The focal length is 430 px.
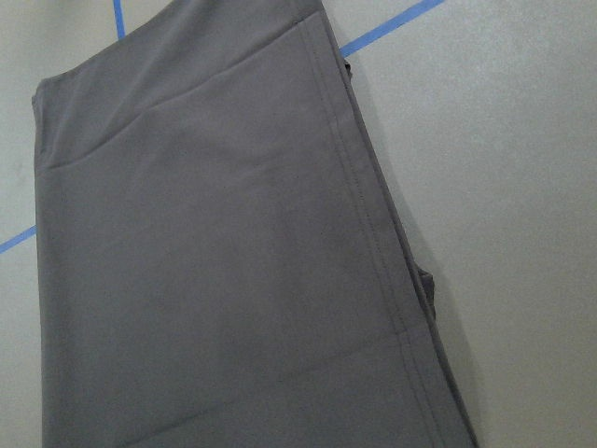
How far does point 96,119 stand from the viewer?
44.6cm

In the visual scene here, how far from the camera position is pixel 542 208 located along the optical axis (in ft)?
0.811

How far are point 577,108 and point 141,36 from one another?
0.402 metres

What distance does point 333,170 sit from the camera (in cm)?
31.0

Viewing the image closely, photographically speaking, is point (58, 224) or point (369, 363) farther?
point (58, 224)

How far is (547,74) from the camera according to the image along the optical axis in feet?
0.863

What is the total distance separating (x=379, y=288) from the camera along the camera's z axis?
27.6 centimetres

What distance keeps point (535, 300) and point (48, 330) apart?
405 millimetres

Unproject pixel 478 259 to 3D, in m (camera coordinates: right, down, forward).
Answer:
(0.106, 0.022, 0.256)

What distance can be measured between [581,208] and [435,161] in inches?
3.41

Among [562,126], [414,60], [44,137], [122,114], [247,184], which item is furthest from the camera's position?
[44,137]

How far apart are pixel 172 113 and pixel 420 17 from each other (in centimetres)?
22.7

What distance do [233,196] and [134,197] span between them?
0.361 feet

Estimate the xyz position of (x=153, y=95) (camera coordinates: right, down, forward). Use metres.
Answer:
(-0.141, -0.122, 0.416)

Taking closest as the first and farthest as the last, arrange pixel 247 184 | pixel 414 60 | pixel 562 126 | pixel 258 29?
pixel 562 126 → pixel 414 60 → pixel 247 184 → pixel 258 29

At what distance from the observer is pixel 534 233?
0.807 ft

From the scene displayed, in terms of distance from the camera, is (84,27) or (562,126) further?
(84,27)

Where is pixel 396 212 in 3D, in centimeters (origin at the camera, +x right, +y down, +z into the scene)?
(6.4, -0.7, 28.3)

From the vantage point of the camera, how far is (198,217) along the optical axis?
0.357m

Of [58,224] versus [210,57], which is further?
[58,224]

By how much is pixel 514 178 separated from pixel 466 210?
33mm

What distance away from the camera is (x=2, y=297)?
45.0 centimetres

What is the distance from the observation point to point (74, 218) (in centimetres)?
42.5
